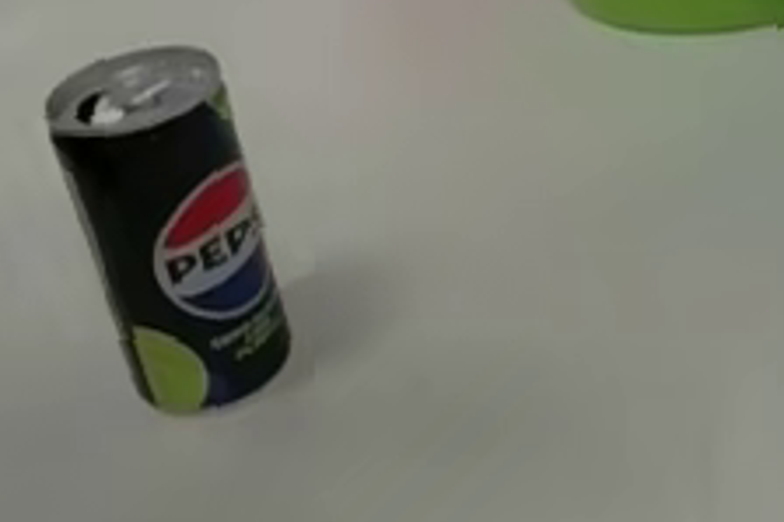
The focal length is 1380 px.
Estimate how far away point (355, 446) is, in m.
0.406
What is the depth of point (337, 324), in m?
0.462
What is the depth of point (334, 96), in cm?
61.8
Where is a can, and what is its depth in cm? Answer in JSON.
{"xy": [155, 166], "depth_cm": 38.5}
